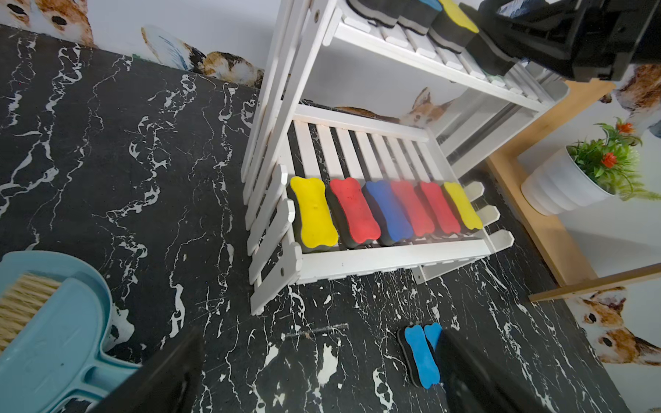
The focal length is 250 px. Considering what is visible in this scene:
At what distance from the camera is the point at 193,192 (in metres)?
0.34

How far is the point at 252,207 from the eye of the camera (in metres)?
0.33

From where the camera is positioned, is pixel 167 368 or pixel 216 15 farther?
pixel 216 15

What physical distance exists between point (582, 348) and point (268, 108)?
0.77 metres

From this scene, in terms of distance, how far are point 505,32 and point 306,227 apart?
0.23 m

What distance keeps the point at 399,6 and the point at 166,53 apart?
0.47 m

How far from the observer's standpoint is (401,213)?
27.9 cm

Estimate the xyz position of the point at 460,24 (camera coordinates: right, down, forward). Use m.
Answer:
(0.100, -0.132, 0.192)

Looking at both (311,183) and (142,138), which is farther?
(142,138)

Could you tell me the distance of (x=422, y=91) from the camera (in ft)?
2.12

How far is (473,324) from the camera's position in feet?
1.48

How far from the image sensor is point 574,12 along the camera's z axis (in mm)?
191

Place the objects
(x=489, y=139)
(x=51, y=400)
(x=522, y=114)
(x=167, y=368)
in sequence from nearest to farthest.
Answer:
(x=167, y=368) → (x=51, y=400) → (x=522, y=114) → (x=489, y=139)

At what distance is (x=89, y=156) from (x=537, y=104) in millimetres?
537

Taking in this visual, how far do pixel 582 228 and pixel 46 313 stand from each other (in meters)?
0.96

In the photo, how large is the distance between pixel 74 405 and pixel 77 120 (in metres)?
0.32

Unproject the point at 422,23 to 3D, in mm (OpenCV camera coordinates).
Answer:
(69, -129, 185)

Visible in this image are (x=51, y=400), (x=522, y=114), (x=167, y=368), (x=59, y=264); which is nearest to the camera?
(x=167, y=368)

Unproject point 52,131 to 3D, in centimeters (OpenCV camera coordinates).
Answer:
(-36.1, -9.1, 30.4)

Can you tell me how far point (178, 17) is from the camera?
40.0 cm

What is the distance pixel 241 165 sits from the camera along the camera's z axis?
40.2 cm

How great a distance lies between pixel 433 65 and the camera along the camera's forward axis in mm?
193

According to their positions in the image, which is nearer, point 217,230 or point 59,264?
point 59,264
